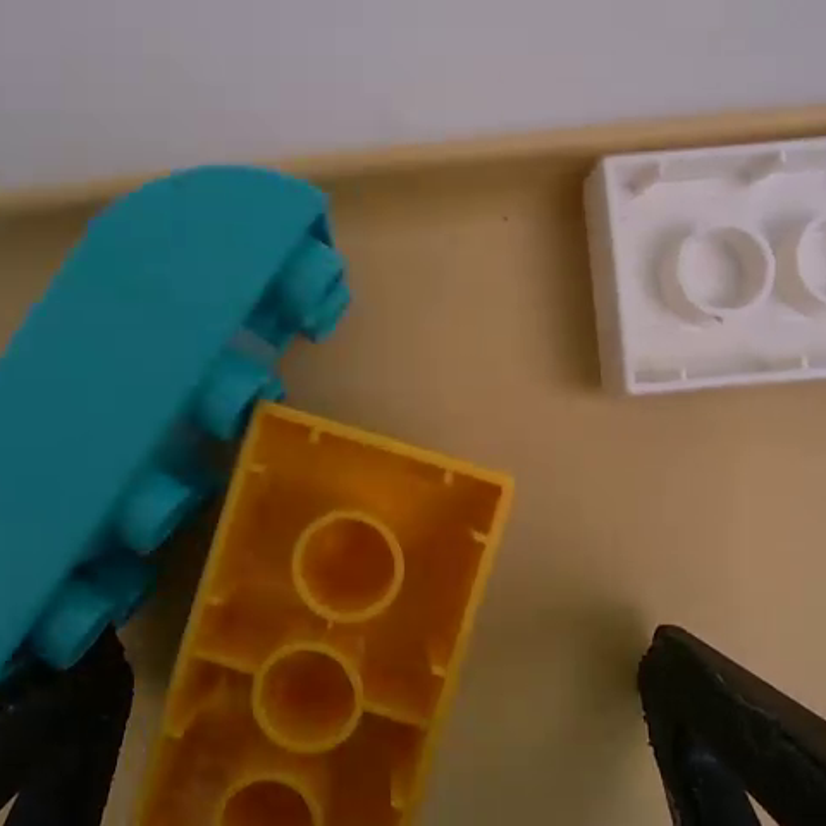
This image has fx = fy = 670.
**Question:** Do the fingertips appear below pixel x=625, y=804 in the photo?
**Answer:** no

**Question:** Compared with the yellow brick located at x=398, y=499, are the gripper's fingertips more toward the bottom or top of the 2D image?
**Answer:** bottom

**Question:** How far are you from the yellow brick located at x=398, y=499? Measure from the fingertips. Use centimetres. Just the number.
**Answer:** 2.7

